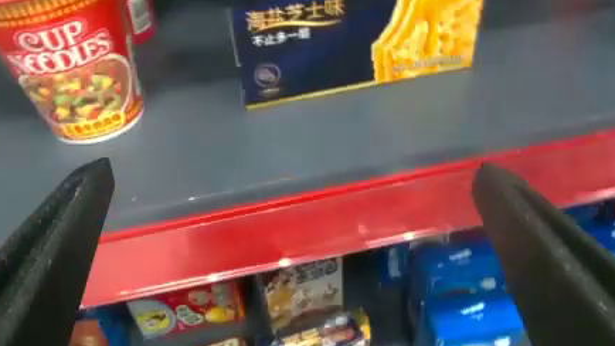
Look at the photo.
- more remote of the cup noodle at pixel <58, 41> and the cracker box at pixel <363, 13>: cracker box
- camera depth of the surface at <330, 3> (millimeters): 285
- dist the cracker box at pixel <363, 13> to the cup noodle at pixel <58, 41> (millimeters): 177
